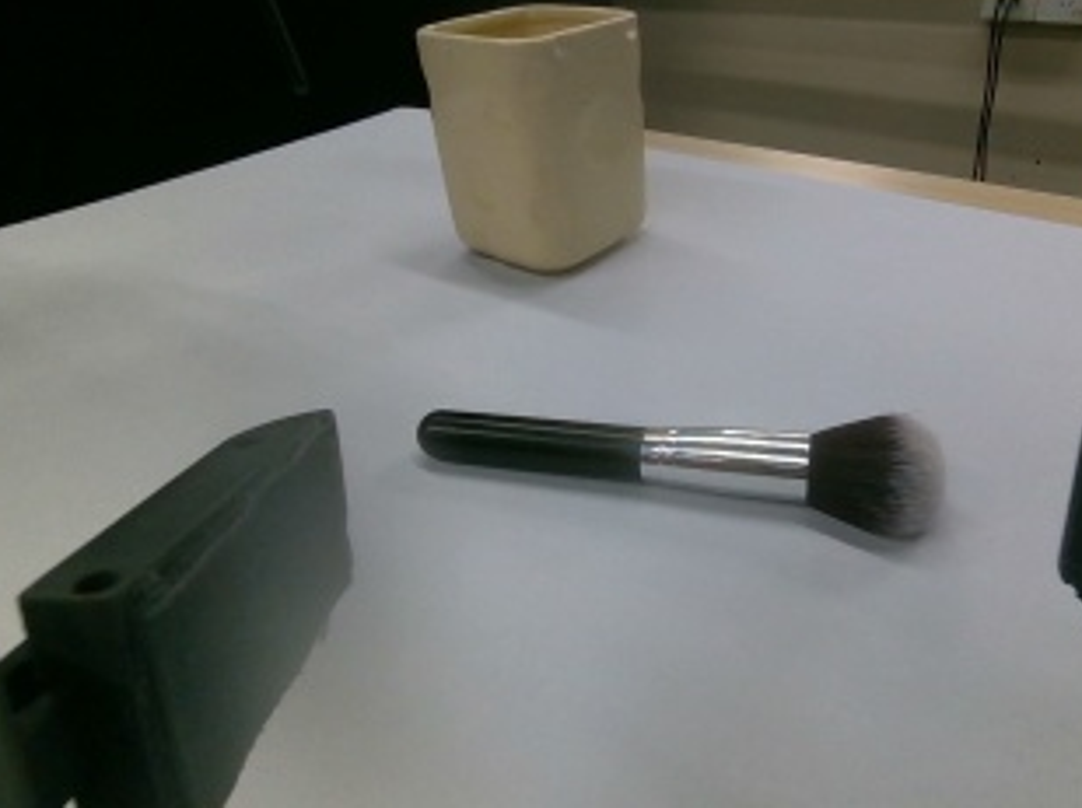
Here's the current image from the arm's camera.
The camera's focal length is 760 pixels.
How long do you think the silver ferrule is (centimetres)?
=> 4.9 cm end to end.
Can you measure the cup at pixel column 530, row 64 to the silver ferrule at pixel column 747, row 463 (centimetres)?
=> Close to 19.3 cm.
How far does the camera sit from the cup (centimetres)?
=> 31.1 cm from the camera.
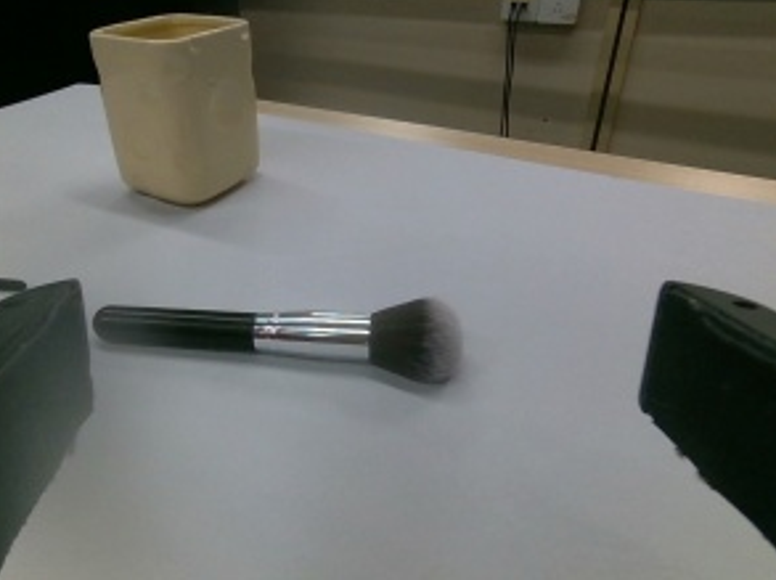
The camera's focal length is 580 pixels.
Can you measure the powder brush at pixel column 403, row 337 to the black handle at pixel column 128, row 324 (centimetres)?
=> Close to 12.4 cm.
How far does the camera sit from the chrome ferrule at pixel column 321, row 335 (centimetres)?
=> 24.6 cm from the camera.
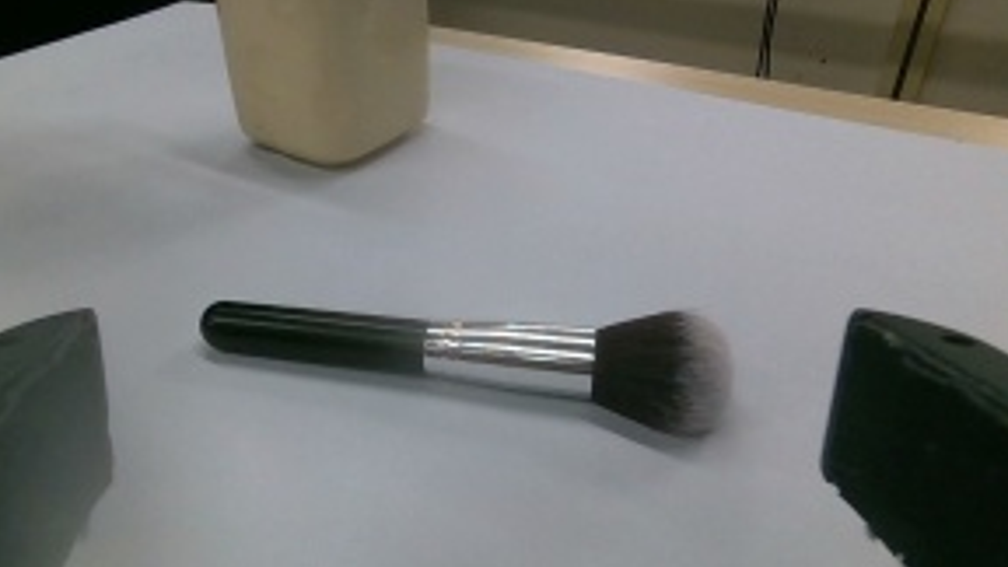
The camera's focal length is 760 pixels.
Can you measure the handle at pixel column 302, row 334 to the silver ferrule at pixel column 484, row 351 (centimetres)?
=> Close to 5.9 cm.
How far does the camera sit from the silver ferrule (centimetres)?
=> 22.9 cm from the camera.
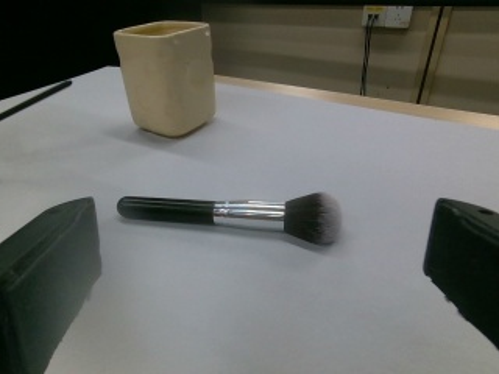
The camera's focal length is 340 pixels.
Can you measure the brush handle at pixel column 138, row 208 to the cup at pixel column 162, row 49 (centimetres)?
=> Close to 16.1 cm.
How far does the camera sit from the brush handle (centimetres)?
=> 25.7 cm from the camera.
